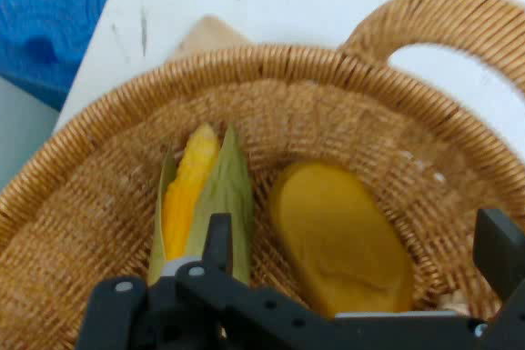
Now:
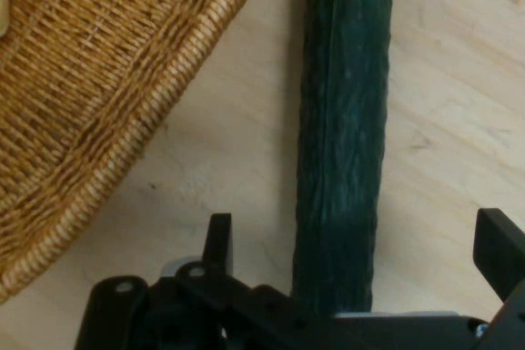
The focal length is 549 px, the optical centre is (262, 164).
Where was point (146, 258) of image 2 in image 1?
out of view
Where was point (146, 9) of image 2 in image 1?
out of view
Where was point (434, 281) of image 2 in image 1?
out of view
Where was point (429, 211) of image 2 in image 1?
out of view
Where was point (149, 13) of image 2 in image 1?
out of view
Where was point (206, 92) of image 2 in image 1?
out of view
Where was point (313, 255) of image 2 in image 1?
out of view
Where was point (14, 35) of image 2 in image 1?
out of view
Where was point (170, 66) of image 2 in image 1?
out of view
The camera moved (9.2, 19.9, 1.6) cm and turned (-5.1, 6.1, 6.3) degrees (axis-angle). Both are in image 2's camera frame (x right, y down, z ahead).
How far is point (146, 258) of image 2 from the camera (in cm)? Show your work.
In image 1: out of view, so can't triangulate
Depth by eye ≈ 26.5 cm
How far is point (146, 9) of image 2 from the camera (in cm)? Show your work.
In image 1: out of view, so can't triangulate
Depth by eye ≈ 27.3 cm
